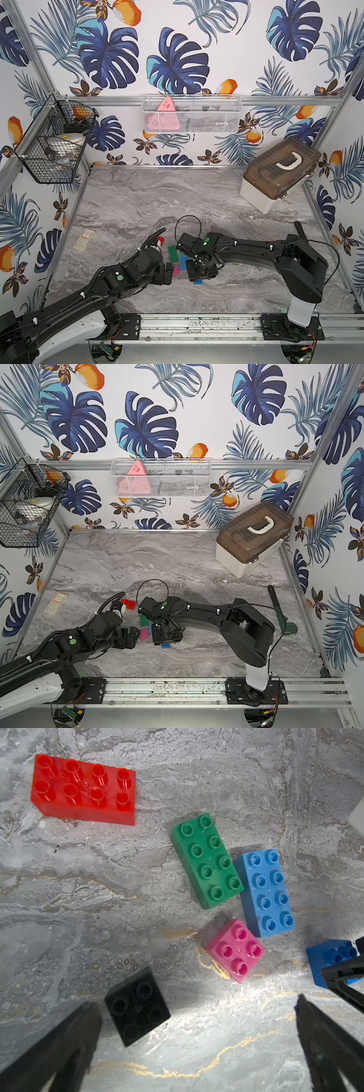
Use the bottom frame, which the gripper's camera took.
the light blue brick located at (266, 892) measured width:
4 cm
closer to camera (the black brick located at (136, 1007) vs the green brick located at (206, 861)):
The black brick
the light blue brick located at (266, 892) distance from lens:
17 cm
